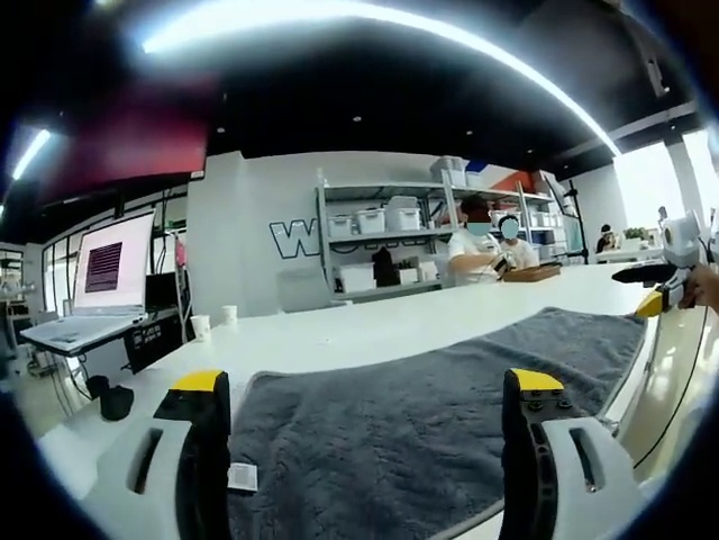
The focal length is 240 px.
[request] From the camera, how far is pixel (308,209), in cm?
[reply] 286.7 cm or so.
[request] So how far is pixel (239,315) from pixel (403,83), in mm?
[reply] That's roughly 3060 mm.
